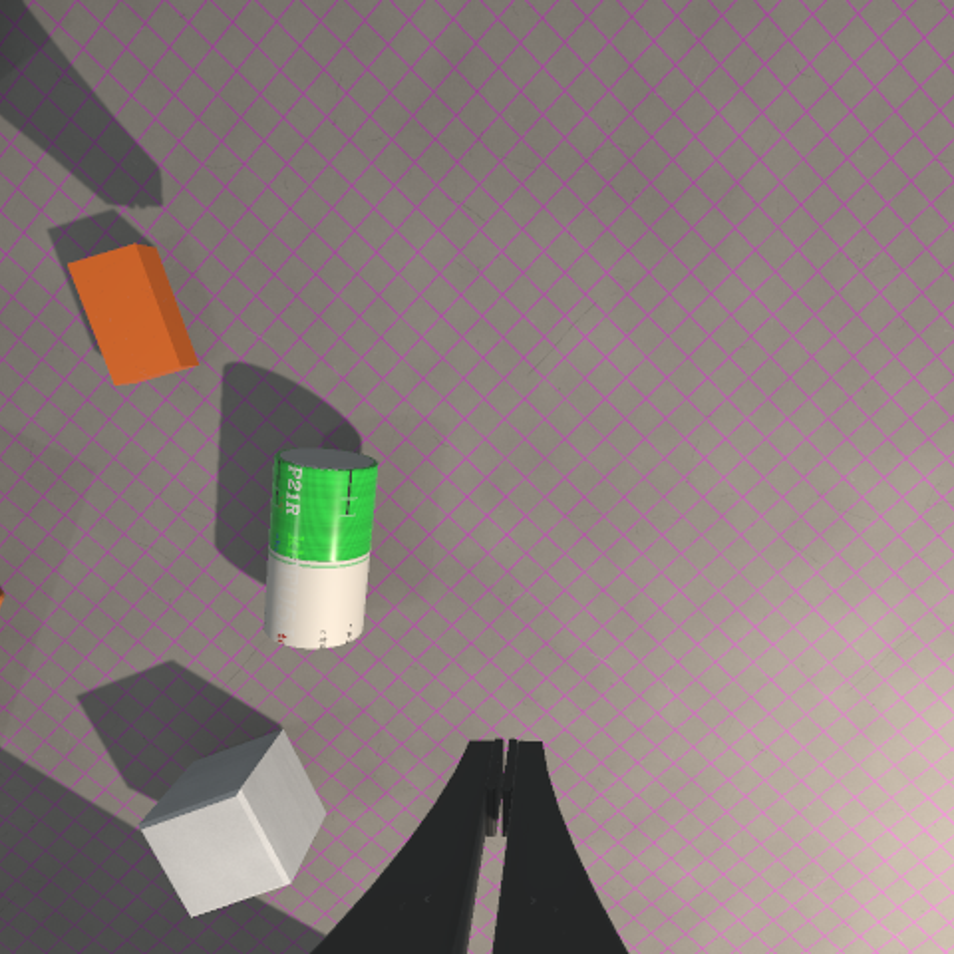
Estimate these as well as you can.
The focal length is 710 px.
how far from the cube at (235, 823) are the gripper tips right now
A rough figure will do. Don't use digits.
fifteen centimetres
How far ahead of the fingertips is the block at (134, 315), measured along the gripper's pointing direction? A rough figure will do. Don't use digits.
eleven centimetres
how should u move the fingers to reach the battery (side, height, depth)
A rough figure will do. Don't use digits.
seven centimetres to the left, two centimetres up, nine centimetres forward
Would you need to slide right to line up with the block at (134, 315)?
no
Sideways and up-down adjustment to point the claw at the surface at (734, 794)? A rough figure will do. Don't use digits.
eight centimetres to the right, nine centimetres down
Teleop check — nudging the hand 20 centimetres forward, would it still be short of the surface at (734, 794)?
no
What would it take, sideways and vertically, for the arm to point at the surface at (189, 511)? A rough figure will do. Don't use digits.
twelve centimetres to the left, two centimetres up
